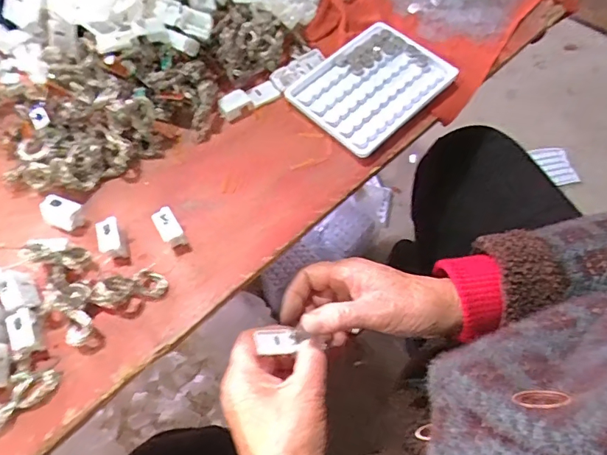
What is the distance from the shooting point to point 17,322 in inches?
12.38

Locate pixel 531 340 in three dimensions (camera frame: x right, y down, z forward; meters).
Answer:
(0.122, 0.060, 0.254)

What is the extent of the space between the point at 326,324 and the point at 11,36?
38.2 cm

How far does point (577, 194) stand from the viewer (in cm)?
100.5

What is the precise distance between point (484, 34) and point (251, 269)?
337 millimetres

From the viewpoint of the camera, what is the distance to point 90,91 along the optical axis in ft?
1.307

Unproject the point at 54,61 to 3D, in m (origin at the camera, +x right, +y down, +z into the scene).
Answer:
(-0.210, -0.140, 0.399)

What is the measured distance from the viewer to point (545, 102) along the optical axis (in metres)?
1.127

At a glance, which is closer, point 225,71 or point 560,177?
point 225,71

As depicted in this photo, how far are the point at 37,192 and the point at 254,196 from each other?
0.172m

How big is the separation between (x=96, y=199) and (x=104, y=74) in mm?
104

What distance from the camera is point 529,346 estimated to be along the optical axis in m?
0.250

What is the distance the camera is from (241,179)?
1.277 ft

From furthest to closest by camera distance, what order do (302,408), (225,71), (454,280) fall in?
(225,71), (454,280), (302,408)

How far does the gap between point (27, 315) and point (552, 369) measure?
31.7 centimetres

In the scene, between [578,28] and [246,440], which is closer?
[246,440]

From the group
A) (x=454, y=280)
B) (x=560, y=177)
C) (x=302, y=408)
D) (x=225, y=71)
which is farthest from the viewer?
(x=560, y=177)

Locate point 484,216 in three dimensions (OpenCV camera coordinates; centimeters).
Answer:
(18.1, -1.1, 47.5)

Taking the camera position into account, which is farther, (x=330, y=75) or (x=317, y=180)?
(x=330, y=75)

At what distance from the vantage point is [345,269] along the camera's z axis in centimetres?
37.8

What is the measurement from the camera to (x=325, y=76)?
426 mm

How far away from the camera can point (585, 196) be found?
1006mm

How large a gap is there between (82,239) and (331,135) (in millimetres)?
216
